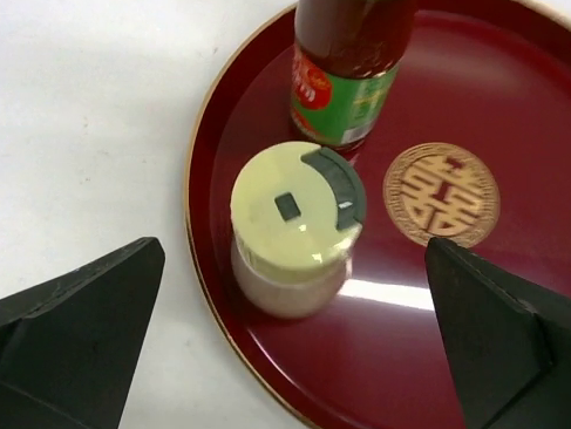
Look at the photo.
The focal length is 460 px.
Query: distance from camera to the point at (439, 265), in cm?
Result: 13.6cm
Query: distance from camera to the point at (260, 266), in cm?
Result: 16.3cm
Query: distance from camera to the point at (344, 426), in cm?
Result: 23.1cm
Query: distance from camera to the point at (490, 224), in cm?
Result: 27.2cm
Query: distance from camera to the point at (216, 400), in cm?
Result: 24.2cm
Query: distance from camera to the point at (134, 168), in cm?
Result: 27.9cm
